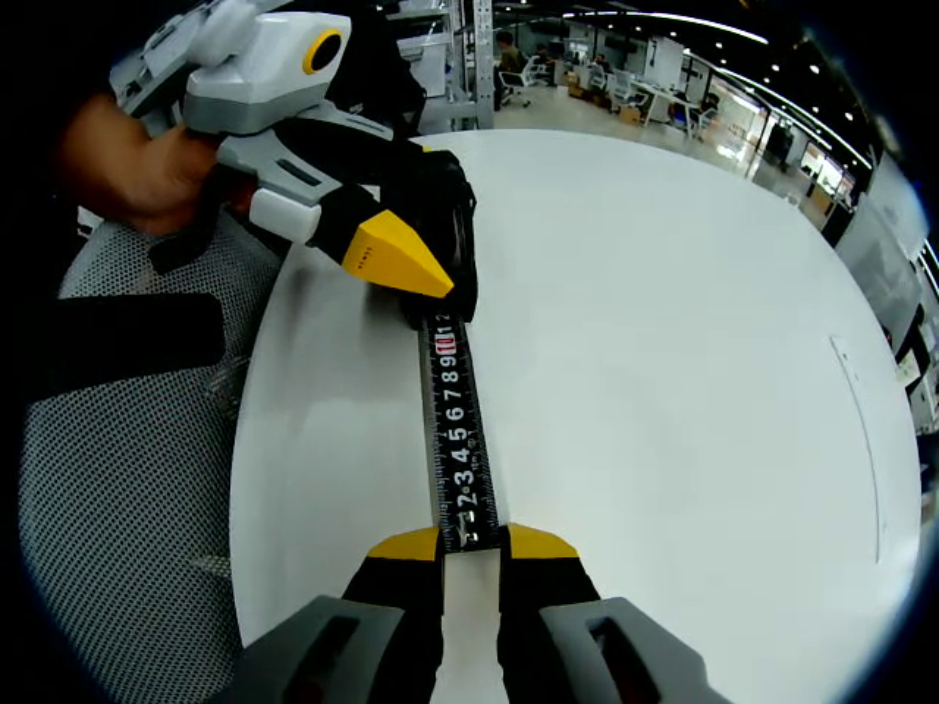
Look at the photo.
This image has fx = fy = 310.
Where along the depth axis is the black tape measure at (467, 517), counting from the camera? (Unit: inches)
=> 4.4 in
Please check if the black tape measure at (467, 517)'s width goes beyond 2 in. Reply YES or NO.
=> NO
